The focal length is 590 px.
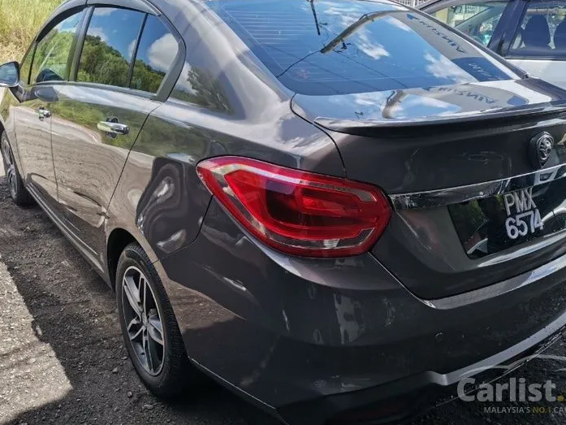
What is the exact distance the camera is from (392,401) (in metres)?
1.74

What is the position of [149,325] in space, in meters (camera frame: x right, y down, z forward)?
(-0.56, 0.48, 2.46)

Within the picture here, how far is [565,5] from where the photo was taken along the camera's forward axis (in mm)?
4324

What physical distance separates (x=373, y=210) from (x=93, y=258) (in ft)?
5.92

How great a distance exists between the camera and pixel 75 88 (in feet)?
10.0

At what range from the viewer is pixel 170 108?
222 centimetres

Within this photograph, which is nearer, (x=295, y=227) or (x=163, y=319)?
(x=295, y=227)

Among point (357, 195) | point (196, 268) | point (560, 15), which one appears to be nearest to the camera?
point (357, 195)

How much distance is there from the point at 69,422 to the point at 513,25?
4.05 m

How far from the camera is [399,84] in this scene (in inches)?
83.1

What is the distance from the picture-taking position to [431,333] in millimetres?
1728

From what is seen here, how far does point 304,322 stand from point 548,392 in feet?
4.96

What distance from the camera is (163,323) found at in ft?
7.39

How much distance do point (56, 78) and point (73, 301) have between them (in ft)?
4.30

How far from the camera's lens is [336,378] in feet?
5.53

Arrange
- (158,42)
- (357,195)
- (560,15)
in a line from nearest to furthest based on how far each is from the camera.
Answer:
(357,195)
(158,42)
(560,15)

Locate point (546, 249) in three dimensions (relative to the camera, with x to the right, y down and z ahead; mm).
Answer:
(903, 125, 2028)

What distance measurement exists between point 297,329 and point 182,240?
1.84 feet

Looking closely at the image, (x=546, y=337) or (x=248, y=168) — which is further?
(x=546, y=337)

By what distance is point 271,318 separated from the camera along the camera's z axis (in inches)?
66.7

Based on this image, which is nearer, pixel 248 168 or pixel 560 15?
pixel 248 168

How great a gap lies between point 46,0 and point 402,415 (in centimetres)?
2191

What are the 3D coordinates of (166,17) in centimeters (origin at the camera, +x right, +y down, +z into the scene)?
(-49, -82, 245)
